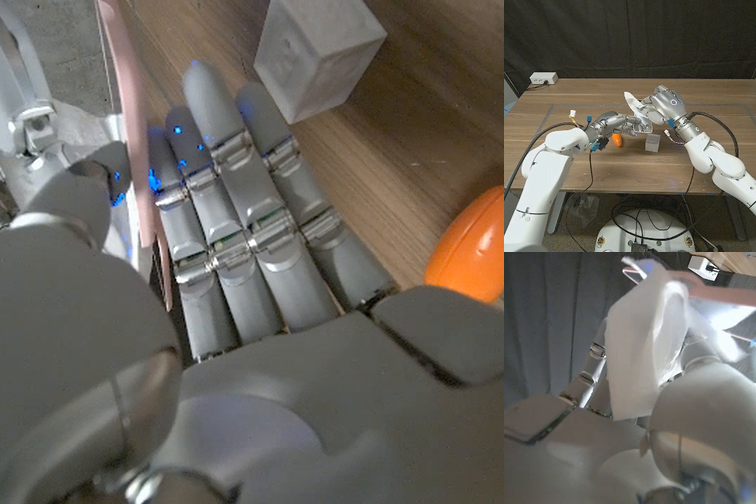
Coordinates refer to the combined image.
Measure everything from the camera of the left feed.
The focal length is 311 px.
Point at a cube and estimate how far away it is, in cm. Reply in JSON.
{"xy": [316, 56], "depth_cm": 18.3}
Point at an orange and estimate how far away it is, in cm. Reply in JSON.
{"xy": [478, 241], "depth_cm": 16.3}
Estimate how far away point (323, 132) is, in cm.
27.6
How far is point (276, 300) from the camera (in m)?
0.094
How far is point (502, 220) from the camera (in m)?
0.155
